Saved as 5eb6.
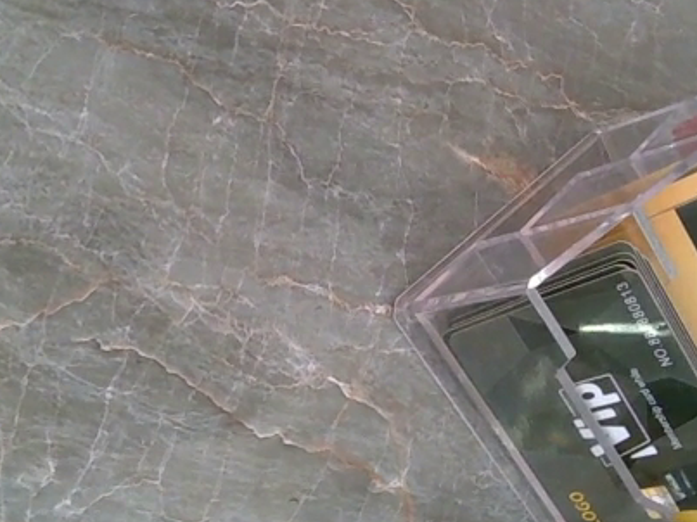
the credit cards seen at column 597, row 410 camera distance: 192 mm.
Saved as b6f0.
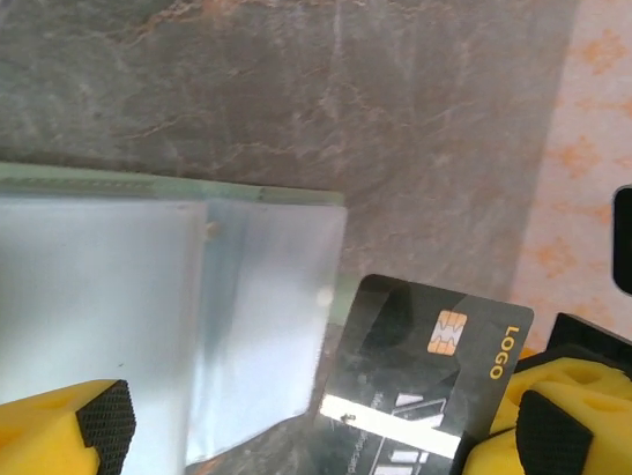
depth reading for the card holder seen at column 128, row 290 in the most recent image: 121 mm.
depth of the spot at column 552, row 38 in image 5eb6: 222 mm.
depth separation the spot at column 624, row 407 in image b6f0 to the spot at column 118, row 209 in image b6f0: 39 mm.
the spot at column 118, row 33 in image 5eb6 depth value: 174 mm.
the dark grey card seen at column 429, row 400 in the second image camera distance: 117 mm.
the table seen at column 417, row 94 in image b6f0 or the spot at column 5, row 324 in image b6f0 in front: The spot at column 5, row 324 in image b6f0.
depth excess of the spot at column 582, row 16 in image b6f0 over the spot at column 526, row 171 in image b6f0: 84 mm.
